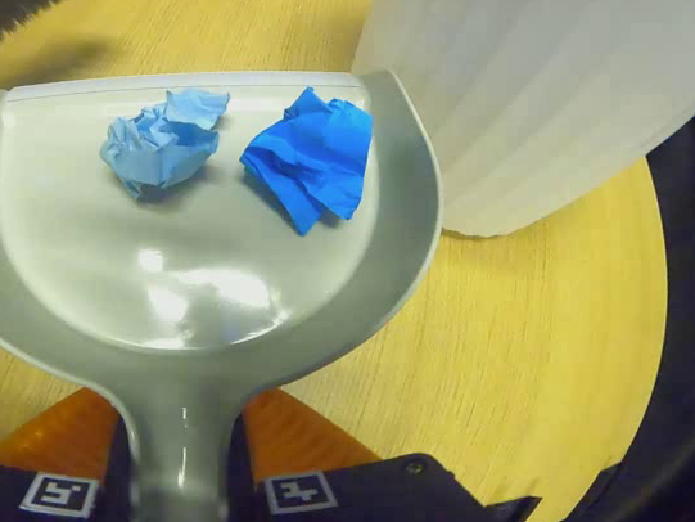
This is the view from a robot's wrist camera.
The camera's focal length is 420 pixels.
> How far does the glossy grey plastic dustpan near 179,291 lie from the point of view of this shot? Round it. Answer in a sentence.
I'd estimate 14 cm.
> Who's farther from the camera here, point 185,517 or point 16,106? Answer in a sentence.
The more distant is point 16,106.
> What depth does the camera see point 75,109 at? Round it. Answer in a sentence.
It's about 14 cm away.
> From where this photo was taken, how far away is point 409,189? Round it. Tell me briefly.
Close to 16 cm.
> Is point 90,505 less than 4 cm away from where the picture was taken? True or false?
false
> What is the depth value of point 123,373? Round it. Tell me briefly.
12 cm or so.
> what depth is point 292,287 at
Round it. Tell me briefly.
Maybe 16 cm.
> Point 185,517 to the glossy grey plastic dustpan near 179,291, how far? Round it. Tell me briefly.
9 cm or so.
